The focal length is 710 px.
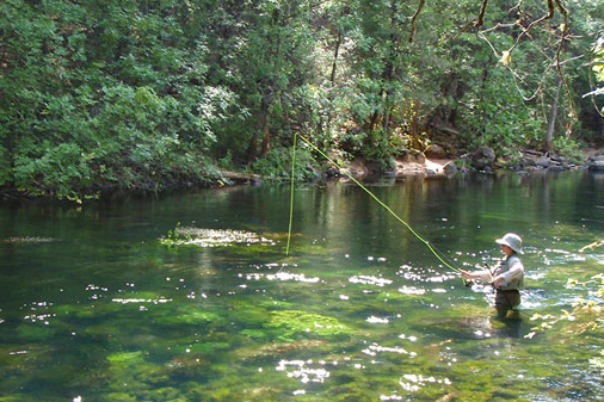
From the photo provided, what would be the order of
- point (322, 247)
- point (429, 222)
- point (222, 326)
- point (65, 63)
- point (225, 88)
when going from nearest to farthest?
1. point (222, 326)
2. point (322, 247)
3. point (429, 222)
4. point (65, 63)
5. point (225, 88)

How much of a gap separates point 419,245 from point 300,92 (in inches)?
562

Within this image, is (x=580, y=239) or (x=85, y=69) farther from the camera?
(x=85, y=69)

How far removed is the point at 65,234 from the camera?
1482 cm

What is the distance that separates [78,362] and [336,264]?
616 cm

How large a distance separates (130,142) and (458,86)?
26.1 meters

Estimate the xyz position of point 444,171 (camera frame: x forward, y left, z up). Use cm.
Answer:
(3699, -740, 154)

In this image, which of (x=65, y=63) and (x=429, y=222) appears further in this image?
(x=65, y=63)

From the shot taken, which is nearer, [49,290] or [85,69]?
[49,290]

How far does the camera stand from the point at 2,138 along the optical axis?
19.9m

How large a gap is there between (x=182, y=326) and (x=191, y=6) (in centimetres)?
2007

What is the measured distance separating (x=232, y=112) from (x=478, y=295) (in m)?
19.0

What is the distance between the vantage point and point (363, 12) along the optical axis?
1314 inches

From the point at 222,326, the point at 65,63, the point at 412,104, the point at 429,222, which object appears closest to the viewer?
the point at 222,326

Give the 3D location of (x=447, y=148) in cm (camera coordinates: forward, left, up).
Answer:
(4132, -839, 302)

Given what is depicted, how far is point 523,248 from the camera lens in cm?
1445

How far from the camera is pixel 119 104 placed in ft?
67.1

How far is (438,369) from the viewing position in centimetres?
737

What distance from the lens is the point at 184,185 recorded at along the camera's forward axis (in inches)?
1025

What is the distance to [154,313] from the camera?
931 cm

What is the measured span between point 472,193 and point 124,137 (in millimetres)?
12548

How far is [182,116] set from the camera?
23.3m

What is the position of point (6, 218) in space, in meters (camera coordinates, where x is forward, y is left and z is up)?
(16.52, 6.86, -0.42)
